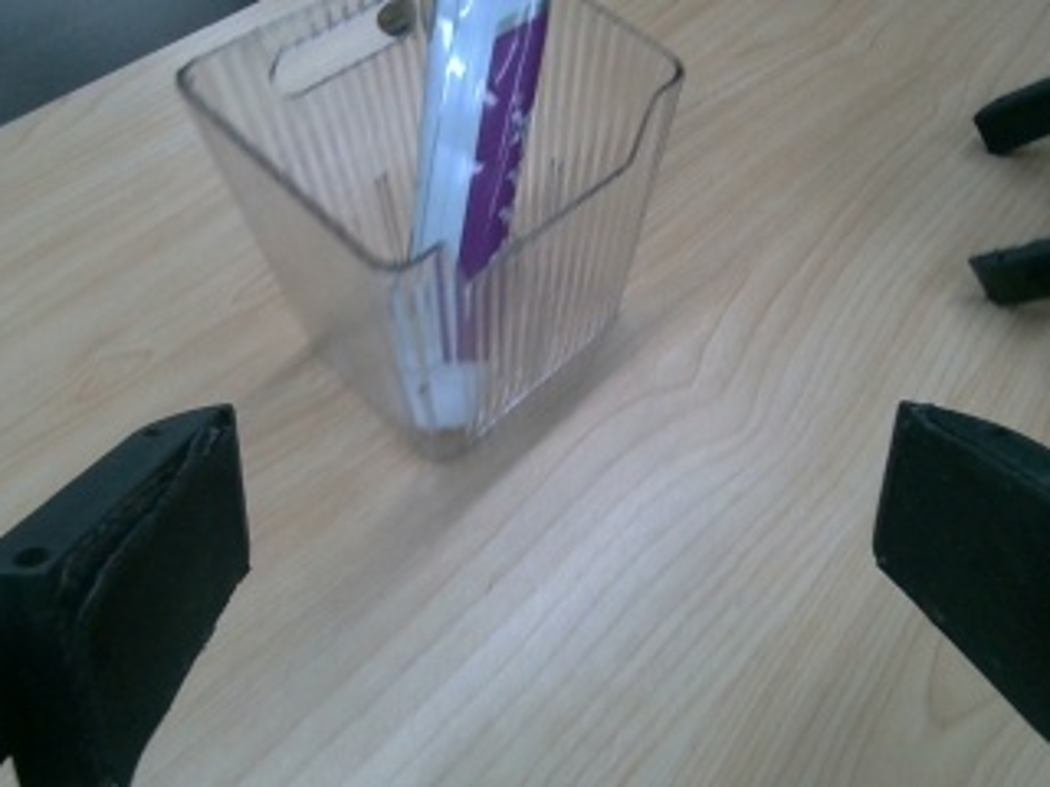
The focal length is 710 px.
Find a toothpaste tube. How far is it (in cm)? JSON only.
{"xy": [490, 31], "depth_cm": 20.1}
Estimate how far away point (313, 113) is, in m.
0.220
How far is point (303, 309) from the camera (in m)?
0.245
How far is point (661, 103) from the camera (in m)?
0.192
